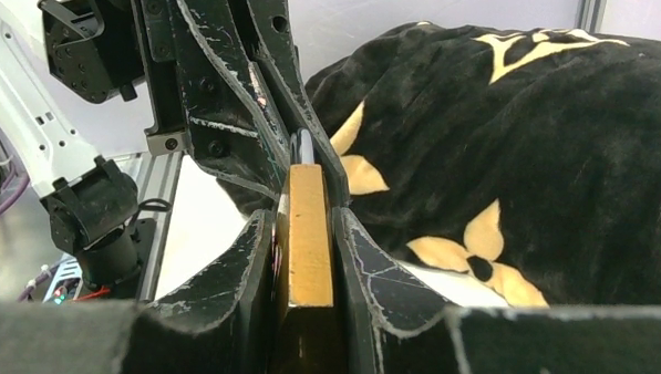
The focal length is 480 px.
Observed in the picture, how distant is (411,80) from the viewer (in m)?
0.523

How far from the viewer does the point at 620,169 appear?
1.265 ft

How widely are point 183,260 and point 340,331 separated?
1.762 ft

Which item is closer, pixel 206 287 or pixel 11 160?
pixel 206 287

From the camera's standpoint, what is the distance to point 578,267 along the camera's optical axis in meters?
0.410

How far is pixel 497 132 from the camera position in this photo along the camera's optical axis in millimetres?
446

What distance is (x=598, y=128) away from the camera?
406mm

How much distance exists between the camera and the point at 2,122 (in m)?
0.446

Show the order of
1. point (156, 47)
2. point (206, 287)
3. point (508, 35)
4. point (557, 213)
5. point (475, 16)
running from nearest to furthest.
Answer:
point (206, 287), point (156, 47), point (557, 213), point (508, 35), point (475, 16)

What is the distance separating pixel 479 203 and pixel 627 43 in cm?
20.9

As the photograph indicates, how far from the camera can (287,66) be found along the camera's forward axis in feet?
0.625

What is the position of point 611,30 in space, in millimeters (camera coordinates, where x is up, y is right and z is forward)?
(257, 460, 786)

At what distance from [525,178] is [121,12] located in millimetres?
349

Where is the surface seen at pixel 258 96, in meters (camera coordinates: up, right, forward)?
(0.035, -0.028, 0.182)

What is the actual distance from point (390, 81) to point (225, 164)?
351mm

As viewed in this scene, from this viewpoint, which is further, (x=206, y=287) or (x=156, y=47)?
(x=156, y=47)

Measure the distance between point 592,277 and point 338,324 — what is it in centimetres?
37.9

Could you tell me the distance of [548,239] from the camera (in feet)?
1.398

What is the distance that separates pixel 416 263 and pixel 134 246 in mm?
332

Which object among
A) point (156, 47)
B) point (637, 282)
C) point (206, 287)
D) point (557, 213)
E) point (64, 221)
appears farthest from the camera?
point (64, 221)

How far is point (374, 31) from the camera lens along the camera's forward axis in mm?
780

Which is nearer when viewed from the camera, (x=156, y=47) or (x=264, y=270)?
(x=264, y=270)

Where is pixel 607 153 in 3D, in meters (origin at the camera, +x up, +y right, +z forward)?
(0.028, 0.224, 0.394)
